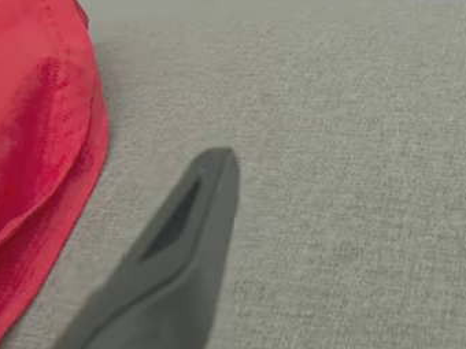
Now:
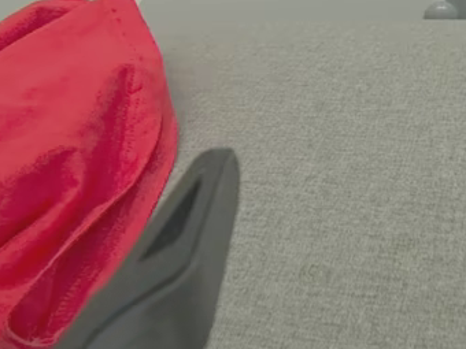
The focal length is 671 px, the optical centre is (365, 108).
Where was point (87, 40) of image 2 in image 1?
[9, 32]
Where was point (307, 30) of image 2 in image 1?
[261, 14]
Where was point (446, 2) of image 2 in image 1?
out of view
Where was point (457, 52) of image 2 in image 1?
[416, 35]
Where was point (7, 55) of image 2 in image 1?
out of view
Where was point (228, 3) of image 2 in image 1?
out of view
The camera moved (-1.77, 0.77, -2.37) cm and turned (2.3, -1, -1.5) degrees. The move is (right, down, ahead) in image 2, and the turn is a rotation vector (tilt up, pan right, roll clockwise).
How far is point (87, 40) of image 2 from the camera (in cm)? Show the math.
In image 1: (9, 32)
Lens distortion: small
With the camera's turn undone = (9, 32) rotated by (-2.3, 1, 1.5) degrees = (27, 51)
Disparity in x = 27 − 87 = -60 px
Pixels from centre = 27 − 365 = -338 px
Depth = (focal length × move right − pixels from centre × move ahead) / disparity = (671 × (-1.77) − (-338) × (-2.37)) / (-60) = (-1187.67 − 801.06) / (-60) = -1988.73 / (-60) = 33.1 cm
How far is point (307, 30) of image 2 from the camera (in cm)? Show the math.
In image 1: (261, 14)
Lens distortion: small
With the camera's turn undone = (261, 14) rotated by (-2.3, 1, 1.5) degrees = (276, 39)
Disparity in x = 276 − 307 = -31 px
Pixels from centre = 276 − 365 = -89 px
Depth = (focal length × move right − pixels from centre × move ahead) / disparity = (671 × (-1.77) − (-89) × (-2.37)) / (-31) = (-1187.67 − 210.93) / (-31) = -1398.6 / (-31) = 45.1 cm
